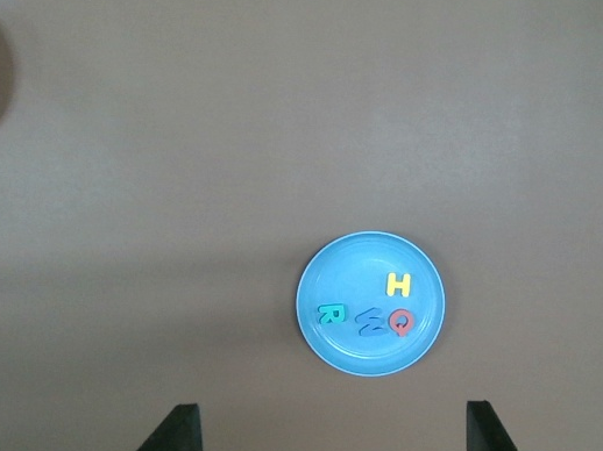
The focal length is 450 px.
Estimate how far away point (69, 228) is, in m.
0.610
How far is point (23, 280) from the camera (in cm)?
61.7
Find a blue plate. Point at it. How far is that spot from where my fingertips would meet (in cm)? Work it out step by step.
Where the fingertips would meet: pixel (334, 408), depth ≈ 16.4 cm
Blue plate: pixel (370, 292), depth ≈ 61.7 cm
Forward = object depth − fingertip depth = 61.7 − 16.4 = 45.3 cm
Right of the fingertips ≈ 1.9 cm
Down from the fingertips ≈ 0.5 cm
Distance = √(forward² + right² + down²) = √(45.3² + 1.9² + 0.5²) = 45.3 cm
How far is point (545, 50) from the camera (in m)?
0.588
